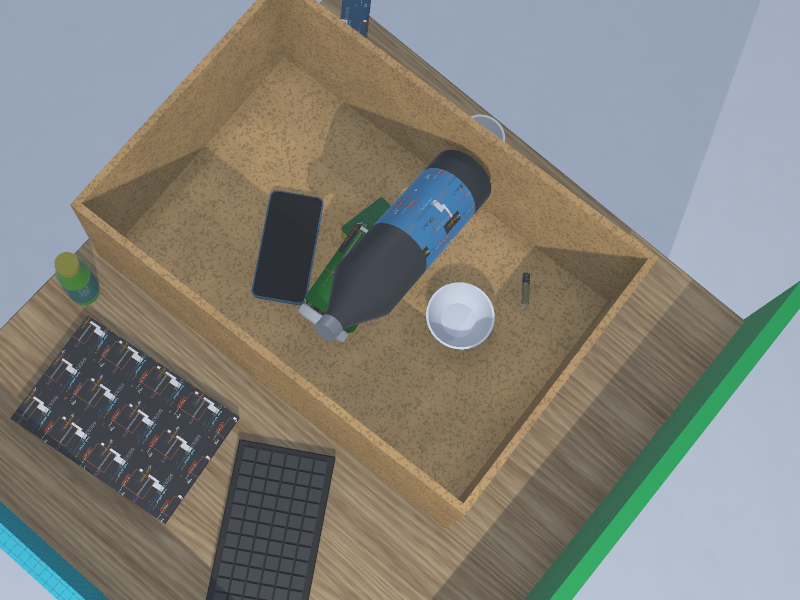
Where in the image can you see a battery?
[525,288]

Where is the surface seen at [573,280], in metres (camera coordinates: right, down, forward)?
(0.243, -0.027, 1.769)

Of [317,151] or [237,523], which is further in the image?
[317,151]

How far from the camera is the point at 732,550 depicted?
8.571 feet

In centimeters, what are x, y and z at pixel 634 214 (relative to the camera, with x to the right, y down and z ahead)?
(51.7, -18.8, 277.9)

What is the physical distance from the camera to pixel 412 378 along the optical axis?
1.718 m

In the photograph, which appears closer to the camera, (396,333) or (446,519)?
(446,519)

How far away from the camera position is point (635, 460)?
1705 mm

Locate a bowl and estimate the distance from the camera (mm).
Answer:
(460,315), 1740 mm

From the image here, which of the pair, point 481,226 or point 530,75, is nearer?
point 481,226

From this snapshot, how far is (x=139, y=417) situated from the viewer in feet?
5.459

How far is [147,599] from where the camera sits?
1624 millimetres

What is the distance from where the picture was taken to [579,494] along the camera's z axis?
5.571 feet

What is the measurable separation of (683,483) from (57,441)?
1.451 m

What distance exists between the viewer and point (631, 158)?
281.1cm

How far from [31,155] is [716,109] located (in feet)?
4.991

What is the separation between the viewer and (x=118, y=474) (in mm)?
1644

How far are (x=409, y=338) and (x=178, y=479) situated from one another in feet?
1.190

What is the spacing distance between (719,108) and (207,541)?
5.660 feet
